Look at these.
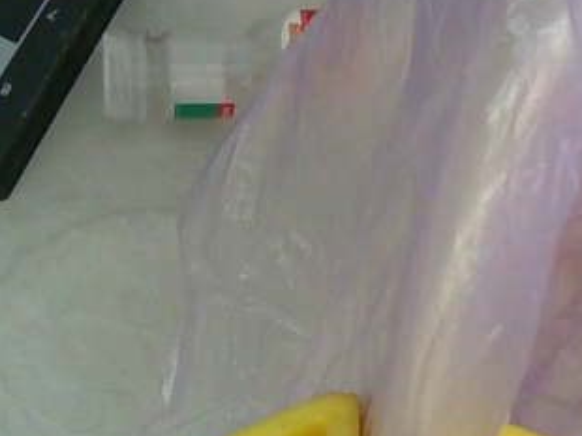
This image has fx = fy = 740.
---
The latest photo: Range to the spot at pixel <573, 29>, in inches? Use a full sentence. The spot at pixel <573, 29> has a depth from the camera of 2.9 inches.
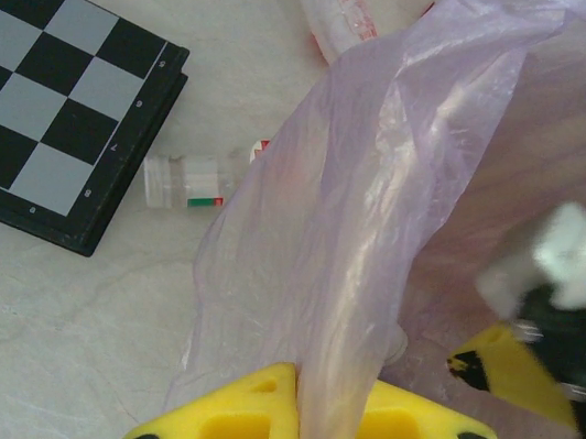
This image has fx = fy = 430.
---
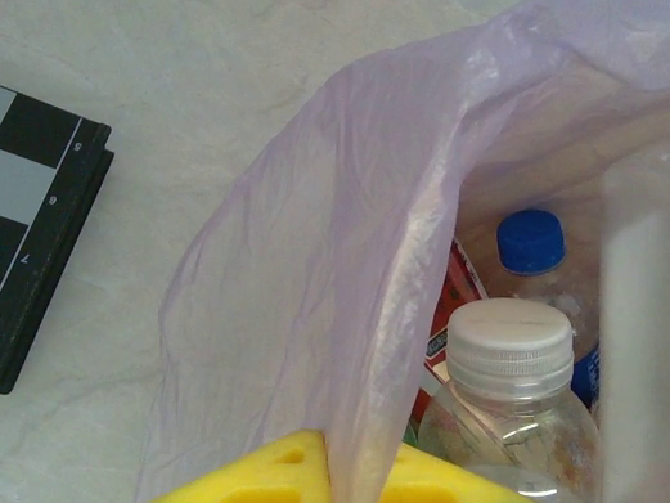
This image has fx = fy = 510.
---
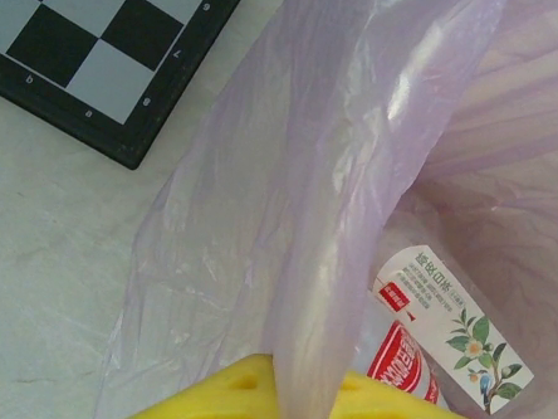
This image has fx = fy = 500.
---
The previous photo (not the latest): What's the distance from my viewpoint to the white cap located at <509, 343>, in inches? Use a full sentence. The white cap located at <509, 343> sits 6.1 inches from the camera.
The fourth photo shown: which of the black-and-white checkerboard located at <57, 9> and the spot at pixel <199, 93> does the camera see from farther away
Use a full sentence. Of the black-and-white checkerboard located at <57, 9> and the spot at pixel <199, 93>, the one with the larger depth is the spot at pixel <199, 93>.
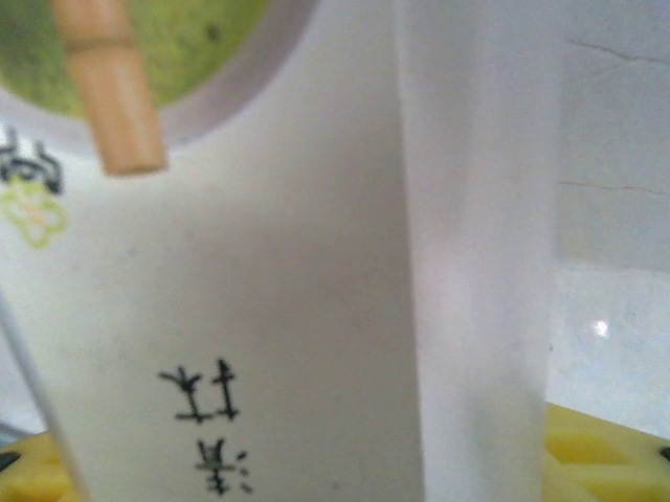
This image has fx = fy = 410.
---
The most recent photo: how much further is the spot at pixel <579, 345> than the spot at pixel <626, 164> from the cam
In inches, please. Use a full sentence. Behind the spot at pixel <626, 164>, at a greater camera distance, sits the spot at pixel <579, 345>, by 0.8 inches.
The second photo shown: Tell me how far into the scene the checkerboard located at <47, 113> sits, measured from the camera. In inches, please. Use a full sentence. The camera sees the checkerboard located at <47, 113> at a depth of 12.4 inches.
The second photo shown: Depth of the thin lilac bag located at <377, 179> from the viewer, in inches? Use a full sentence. Seen from the camera, the thin lilac bag located at <377, 179> lies at a depth of 3.0 inches.
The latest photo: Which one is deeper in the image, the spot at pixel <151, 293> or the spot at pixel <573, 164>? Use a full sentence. Between the spot at pixel <151, 293> and the spot at pixel <573, 164>, the one that lies farther from the camera is the spot at pixel <573, 164>.
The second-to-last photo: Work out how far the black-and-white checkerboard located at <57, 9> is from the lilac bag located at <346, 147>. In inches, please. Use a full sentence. The straight-line distance between the black-and-white checkerboard located at <57, 9> and the lilac bag located at <346, 147> is 11.7 inches.
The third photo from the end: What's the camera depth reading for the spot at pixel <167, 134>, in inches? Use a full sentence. Along the camera's viewing axis, the spot at pixel <167, 134> is 15.4 inches out.
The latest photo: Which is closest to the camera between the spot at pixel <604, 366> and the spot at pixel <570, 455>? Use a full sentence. Looking at the spot at pixel <604, 366> and the spot at pixel <570, 455>, what sits nearer the lens is the spot at pixel <570, 455>.
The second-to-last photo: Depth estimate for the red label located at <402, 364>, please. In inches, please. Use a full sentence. From the look of it, the red label located at <402, 364> is 10.7 inches from the camera.
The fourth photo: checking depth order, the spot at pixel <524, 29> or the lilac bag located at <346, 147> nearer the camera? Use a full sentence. For the spot at pixel <524, 29> versus the lilac bag located at <346, 147>, closer to the camera is the lilac bag located at <346, 147>.
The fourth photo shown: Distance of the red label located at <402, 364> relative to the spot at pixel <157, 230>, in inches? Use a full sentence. The spot at pixel <157, 230> and the red label located at <402, 364> are 7.3 inches apart.
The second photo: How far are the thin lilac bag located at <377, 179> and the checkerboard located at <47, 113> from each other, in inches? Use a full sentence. From the thin lilac bag located at <377, 179> to the checkerboard located at <47, 113> it is 12.4 inches.
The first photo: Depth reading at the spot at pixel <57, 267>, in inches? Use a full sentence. The z-distance from the camera to the spot at pixel <57, 267> is 13.9 inches.
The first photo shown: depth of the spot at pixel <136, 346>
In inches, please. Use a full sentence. The distance from the camera to the spot at pixel <136, 346> is 13.9 inches.
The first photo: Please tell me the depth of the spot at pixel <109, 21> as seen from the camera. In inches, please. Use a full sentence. Seen from the camera, the spot at pixel <109, 21> lies at a depth of 14.6 inches.
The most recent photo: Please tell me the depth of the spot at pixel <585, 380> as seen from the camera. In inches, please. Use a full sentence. Looking through the camera, the spot at pixel <585, 380> is about 5.3 inches away.
